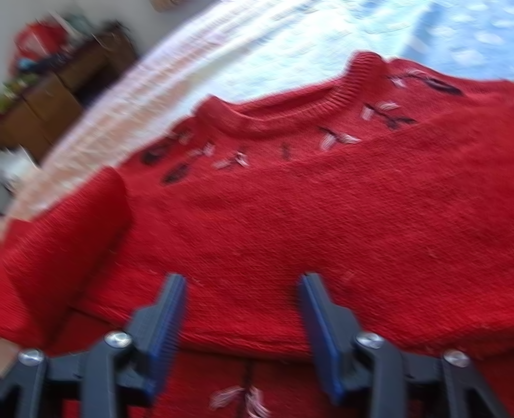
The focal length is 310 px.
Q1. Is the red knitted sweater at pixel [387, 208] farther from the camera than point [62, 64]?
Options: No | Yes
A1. No

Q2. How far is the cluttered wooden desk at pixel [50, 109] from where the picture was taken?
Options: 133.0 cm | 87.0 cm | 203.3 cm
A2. 133.0 cm

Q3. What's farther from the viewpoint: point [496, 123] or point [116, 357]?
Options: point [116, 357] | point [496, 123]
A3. point [496, 123]

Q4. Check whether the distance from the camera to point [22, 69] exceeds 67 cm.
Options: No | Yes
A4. Yes

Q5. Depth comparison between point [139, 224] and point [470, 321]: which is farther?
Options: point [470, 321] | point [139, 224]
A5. point [139, 224]

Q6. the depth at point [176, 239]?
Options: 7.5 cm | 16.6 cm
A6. 16.6 cm

